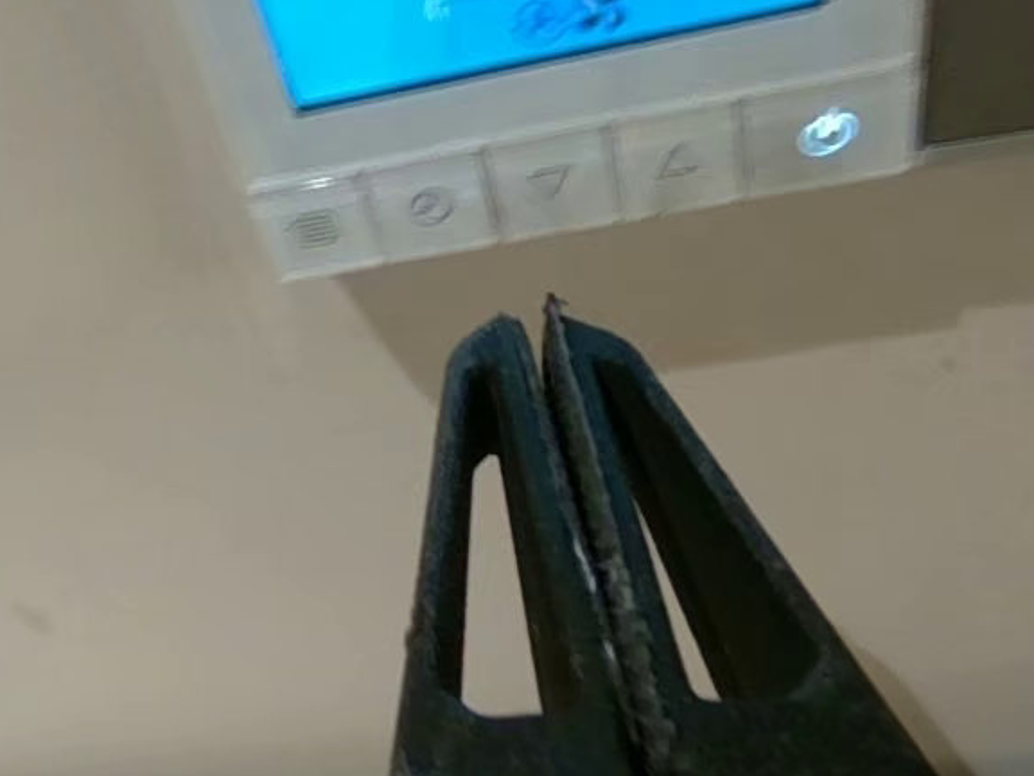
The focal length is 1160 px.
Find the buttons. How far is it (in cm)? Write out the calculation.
Pixel: (553, 182)
Edge pixels: (494, 197), (613, 173)
Span in pixels = sqrt((613 - 494)^2 + (197 - 173)^2) = 121 px
Physical span ≈ 1.5 cm
Distance = focal length * physical span / span in pixels = 1160 * 1.5 / 121 = 14.4 cm
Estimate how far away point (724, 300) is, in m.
0.18
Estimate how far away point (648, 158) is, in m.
0.14
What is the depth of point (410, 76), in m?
0.14
